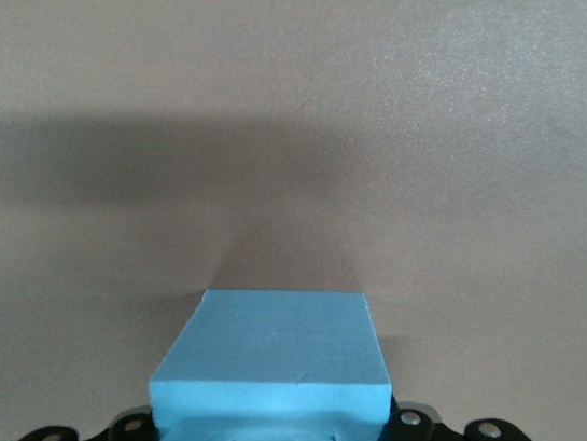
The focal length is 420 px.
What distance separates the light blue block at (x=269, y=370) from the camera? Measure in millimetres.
Close to 111 millimetres.
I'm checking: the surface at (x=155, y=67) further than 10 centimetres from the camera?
Yes.
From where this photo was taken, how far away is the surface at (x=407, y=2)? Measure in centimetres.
Close to 13.2 centimetres.
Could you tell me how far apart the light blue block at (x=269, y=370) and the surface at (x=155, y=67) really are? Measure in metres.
Close to 0.104 metres.
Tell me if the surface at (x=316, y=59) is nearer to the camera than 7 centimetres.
No.
